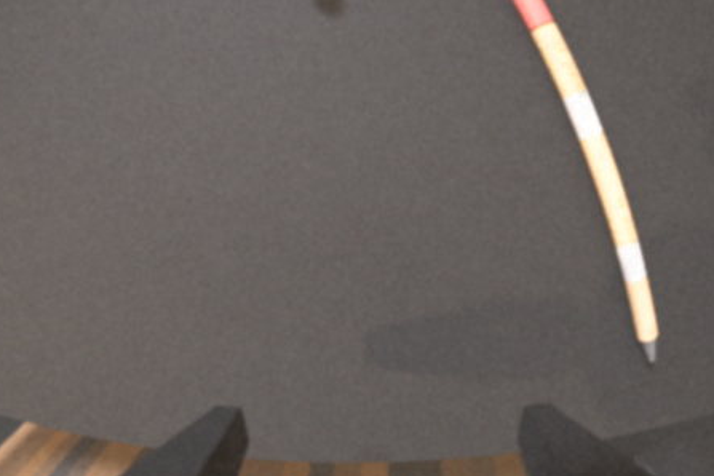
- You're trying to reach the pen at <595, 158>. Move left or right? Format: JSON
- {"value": "right"}
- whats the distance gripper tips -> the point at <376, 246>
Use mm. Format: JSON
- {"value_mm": 54}
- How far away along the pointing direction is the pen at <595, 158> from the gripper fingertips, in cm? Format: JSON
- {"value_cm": 3.0}
